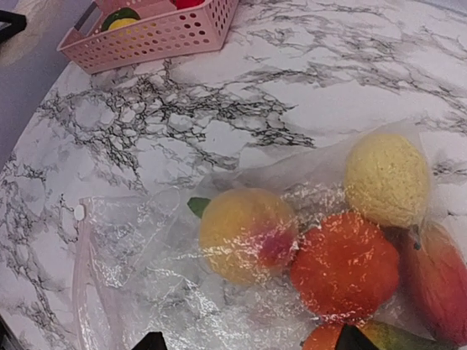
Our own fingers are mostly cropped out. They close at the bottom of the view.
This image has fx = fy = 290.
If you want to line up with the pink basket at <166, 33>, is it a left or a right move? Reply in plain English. My answer: left.
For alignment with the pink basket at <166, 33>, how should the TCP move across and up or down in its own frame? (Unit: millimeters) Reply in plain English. The in-plane displacement from the gripper axis to the pink basket at <166, 33> amounts to 108 millimeters to the left and 138 millimeters up.
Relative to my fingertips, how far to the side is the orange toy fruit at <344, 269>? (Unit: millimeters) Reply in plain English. 62 millimeters to the right to line up with the orange toy fruit at <344, 269>.
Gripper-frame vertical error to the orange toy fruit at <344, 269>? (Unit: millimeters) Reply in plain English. The TCP, moving up or down in gripper coordinates to center on the orange toy fruit at <344, 269>, needs to go 32 millimeters down.
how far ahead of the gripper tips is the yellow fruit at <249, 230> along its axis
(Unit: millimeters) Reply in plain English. About 99 millimeters, forward only.
